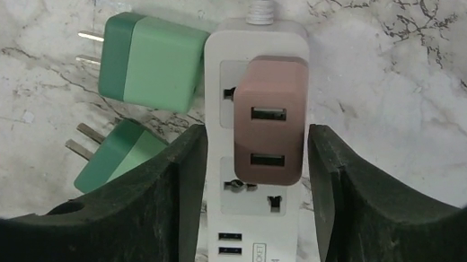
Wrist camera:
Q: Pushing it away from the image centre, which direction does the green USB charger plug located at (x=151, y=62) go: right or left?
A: left
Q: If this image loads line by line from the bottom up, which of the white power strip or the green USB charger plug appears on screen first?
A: the white power strip
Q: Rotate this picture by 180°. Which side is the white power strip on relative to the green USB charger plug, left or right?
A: left
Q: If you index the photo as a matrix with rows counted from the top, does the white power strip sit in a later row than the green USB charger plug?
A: yes
